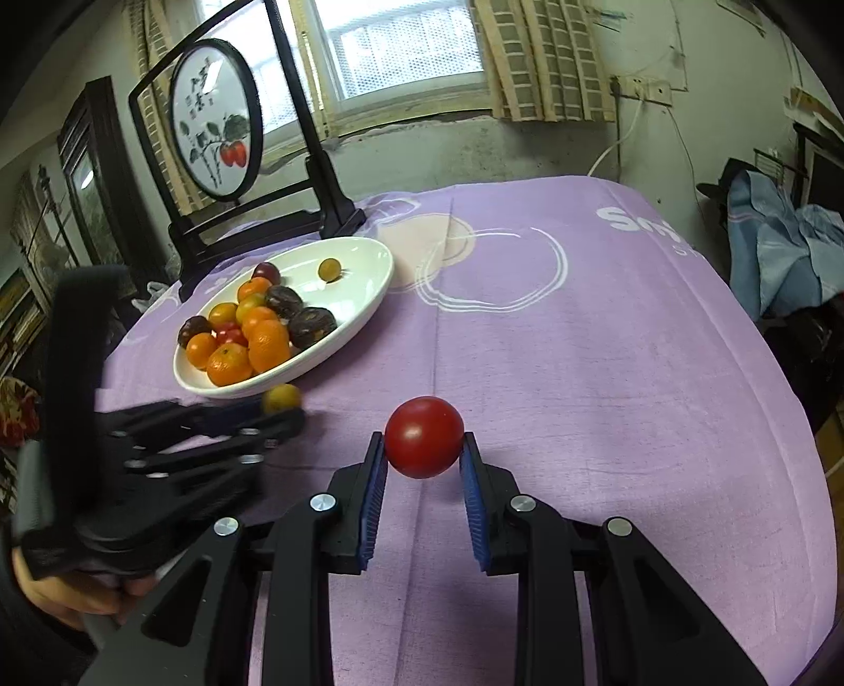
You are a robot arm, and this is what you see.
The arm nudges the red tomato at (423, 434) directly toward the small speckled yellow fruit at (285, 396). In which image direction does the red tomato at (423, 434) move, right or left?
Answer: left
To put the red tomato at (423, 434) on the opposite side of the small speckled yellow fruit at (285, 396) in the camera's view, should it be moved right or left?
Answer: left
